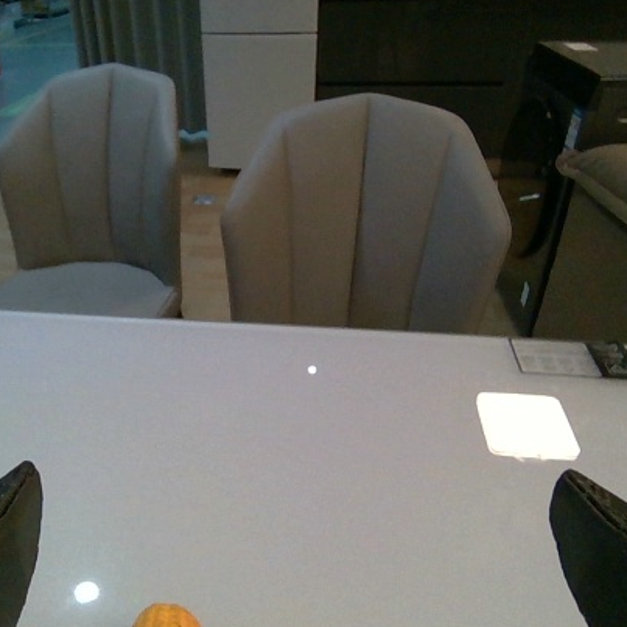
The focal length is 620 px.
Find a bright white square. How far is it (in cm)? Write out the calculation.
Pixel: (526, 427)
Edges: (483, 424), (570, 427)
Span in pixels = sqrt((570 - 483)^2 + (427 - 424)^2) = 87 px
Physical span ≈ 9.1 cm
Depth = focal length * physical span / span in pixels = 620 * 9.1 / 87 = 64.9 cm
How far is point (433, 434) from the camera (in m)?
0.642
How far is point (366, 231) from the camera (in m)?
1.028
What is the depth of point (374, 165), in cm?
100.6
